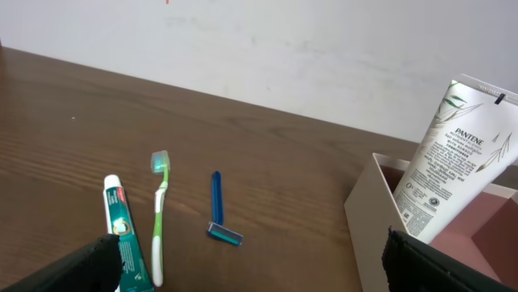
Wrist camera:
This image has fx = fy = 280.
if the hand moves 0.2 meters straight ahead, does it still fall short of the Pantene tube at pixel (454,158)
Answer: no
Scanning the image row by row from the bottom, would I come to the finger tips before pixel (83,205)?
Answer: Yes.
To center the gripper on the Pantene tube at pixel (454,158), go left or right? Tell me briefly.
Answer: From what I can see, right.
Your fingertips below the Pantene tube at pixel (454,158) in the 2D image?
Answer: Yes.
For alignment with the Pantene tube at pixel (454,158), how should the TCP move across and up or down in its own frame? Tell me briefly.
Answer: It's 0.177 meters to the right and 0.038 meters down.
